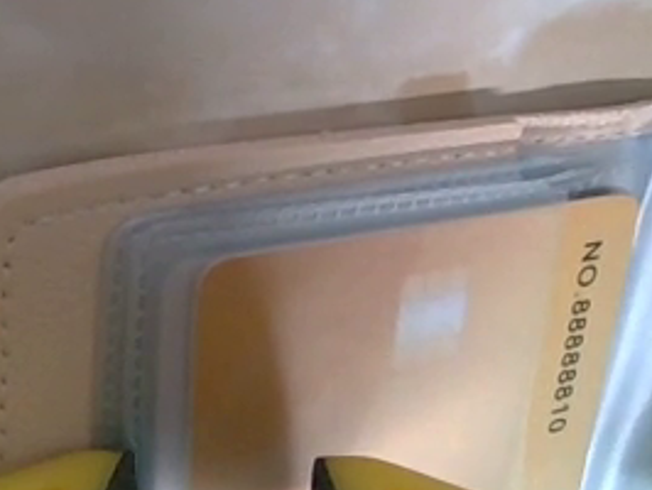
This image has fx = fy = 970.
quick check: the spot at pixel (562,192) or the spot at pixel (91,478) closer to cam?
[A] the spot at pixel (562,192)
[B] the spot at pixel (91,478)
B
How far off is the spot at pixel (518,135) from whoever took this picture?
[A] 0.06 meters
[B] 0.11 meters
B
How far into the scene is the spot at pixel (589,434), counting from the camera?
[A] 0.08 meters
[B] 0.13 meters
B
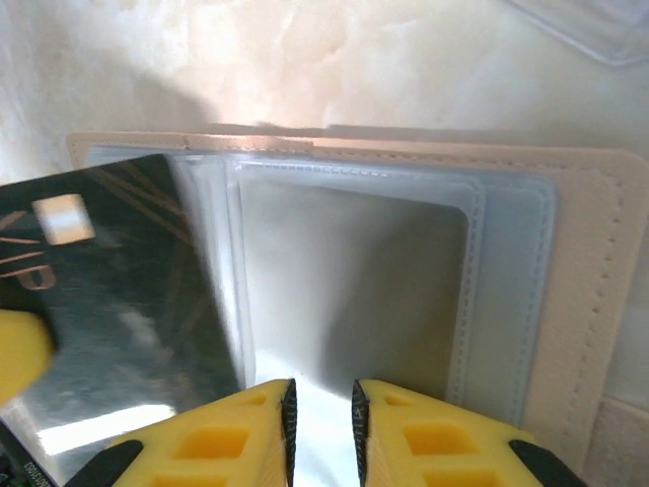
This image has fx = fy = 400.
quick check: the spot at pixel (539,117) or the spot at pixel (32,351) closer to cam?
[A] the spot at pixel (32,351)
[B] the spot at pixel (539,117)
B
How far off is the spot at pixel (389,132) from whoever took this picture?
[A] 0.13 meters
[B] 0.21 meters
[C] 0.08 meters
C
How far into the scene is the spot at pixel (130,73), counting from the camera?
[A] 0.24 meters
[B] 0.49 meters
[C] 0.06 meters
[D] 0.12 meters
D
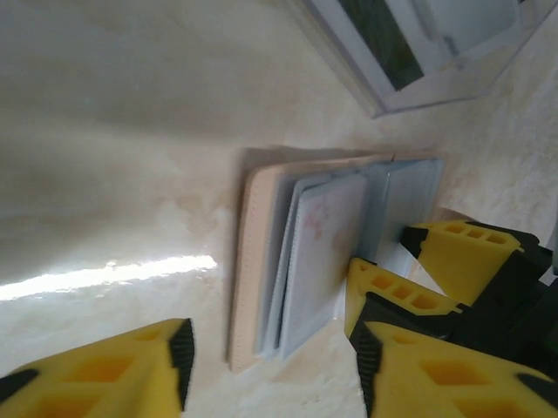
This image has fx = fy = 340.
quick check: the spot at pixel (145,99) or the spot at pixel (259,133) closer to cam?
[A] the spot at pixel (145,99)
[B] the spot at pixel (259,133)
A
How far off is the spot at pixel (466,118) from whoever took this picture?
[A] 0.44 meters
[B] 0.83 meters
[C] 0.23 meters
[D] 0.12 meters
C
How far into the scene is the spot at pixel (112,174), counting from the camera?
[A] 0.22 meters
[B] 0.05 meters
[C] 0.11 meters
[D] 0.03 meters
C
